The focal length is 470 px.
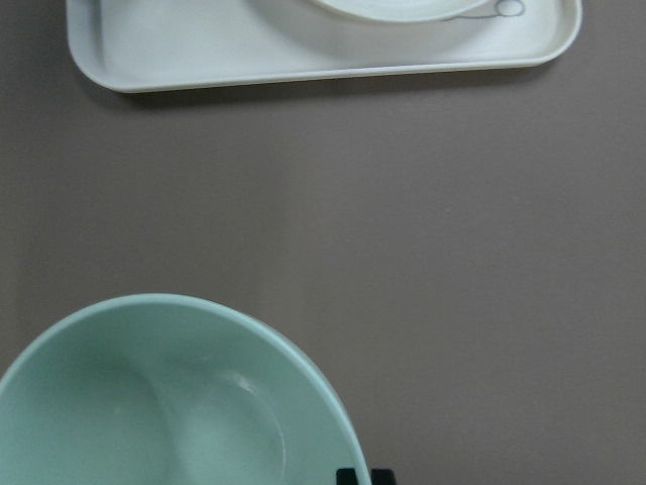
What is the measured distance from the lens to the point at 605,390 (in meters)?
0.275

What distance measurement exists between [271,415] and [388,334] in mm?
98

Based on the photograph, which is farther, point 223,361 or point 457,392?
point 457,392

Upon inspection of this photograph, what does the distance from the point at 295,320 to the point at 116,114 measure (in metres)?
0.163

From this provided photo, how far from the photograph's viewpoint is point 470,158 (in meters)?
0.283

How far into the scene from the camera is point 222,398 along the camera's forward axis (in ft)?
0.655

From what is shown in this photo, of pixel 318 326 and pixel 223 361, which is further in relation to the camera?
pixel 318 326

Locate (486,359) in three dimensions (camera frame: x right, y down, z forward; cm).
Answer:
(9.5, 7.0, 27.5)

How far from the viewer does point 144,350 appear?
0.180 metres

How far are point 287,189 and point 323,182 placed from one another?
0.073 ft

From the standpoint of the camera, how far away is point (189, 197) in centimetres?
27.8

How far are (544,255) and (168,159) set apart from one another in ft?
0.764

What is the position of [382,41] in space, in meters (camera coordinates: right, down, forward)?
(0.035, -0.122, 0.286)

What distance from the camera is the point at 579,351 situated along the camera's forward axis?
277 millimetres

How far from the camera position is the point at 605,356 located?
277 millimetres

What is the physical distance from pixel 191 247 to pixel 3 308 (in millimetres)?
114

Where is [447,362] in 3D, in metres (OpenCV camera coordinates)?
(0.073, 0.071, 0.274)

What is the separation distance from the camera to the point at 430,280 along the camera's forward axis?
27.8cm

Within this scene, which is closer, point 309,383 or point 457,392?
point 309,383

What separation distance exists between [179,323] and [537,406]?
21.5 cm

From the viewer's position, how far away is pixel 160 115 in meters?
0.281
